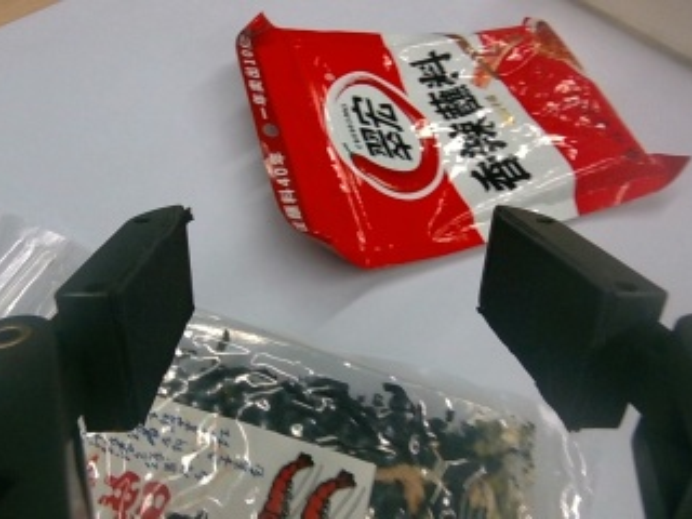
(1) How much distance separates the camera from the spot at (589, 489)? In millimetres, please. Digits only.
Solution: 197
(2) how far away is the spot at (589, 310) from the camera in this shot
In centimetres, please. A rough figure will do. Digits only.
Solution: 8
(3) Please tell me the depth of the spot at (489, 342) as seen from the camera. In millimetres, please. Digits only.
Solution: 221
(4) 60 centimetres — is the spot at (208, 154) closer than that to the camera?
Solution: Yes.
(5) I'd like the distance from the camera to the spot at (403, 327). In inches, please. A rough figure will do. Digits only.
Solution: 9
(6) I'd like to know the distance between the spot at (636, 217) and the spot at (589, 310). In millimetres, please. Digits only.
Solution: 224
